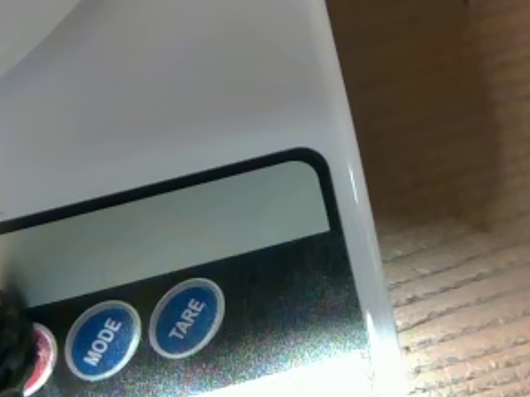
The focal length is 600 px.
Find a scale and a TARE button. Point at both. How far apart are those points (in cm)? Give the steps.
Scale: at (132, 187), depth ≈ 9.2 cm
TARE button: at (189, 311), depth ≈ 9.8 cm
Gap in the image plane ≈ 2.2 cm
Depth gap = 9.8 − 9.2 = 0.6 cm
Straight-line distance = √(gap in the image plane² + depth gap²) = √(2.2² + 0.6²) = 2.3 cm
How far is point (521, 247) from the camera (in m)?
0.125
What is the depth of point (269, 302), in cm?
10.0
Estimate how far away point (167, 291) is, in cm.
9.7
